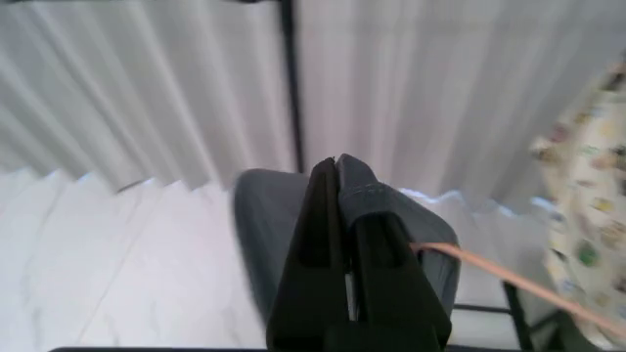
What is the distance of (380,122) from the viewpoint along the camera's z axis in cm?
123.7

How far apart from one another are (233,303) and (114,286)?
0.523 meters

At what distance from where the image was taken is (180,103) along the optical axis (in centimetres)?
122.8

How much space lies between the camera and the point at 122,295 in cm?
129.4

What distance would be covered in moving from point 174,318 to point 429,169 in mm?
1214

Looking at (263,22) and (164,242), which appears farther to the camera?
(164,242)

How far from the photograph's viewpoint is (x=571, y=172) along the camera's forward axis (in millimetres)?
622

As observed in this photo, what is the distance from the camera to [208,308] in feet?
4.100

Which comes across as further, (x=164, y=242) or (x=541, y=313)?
(x=164, y=242)

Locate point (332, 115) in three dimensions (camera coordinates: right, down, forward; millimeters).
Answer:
(89, -249, 1266)

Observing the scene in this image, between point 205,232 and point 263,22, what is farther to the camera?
point 205,232

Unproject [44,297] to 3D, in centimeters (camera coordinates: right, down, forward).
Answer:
(-110.5, 49.8, 130.9)

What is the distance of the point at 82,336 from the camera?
1196 mm

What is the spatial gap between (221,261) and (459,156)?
1.093 meters

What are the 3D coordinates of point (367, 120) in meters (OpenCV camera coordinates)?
(0.227, -0.228, 1.256)

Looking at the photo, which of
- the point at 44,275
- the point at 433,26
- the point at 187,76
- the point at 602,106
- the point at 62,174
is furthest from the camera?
the point at 62,174

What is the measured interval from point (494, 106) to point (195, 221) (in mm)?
1345

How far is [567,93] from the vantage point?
98.0cm

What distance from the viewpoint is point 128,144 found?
4.792ft

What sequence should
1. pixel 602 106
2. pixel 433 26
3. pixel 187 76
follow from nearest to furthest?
pixel 602 106 → pixel 433 26 → pixel 187 76

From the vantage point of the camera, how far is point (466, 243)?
1.362m

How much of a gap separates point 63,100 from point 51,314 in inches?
34.15

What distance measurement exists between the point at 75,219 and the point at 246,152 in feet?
3.094
